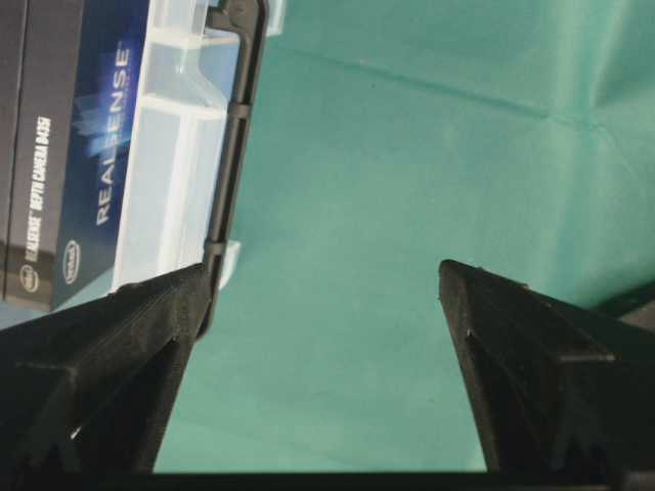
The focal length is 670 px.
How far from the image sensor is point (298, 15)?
35.1cm

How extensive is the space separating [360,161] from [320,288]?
0.261ft

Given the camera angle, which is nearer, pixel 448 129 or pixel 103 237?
pixel 103 237

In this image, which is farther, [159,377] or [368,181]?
[368,181]

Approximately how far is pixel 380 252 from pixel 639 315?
0.14m

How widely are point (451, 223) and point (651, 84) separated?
0.12 metres

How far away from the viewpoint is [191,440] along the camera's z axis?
436 millimetres

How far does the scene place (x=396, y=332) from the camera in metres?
0.40

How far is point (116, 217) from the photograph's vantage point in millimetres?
321

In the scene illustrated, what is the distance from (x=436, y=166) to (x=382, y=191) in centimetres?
3.3

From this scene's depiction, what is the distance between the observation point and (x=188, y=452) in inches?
17.29

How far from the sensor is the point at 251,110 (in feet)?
0.89

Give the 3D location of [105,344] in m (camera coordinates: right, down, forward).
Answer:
(-0.034, 0.014, 0.103)

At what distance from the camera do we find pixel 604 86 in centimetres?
34.2

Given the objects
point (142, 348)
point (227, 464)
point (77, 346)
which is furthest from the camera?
point (227, 464)

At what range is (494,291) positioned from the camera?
12.6 centimetres

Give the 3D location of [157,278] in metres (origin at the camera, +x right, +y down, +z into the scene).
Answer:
(-0.034, 0.005, 0.136)

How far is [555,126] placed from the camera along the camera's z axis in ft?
1.15

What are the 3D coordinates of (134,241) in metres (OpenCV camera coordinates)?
(-0.063, -0.004, 0.222)

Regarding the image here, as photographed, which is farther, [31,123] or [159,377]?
[31,123]

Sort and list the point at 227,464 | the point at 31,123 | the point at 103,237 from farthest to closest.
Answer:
the point at 227,464 > the point at 103,237 > the point at 31,123

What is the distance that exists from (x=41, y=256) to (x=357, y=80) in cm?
18.4

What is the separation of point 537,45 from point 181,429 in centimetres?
31.4
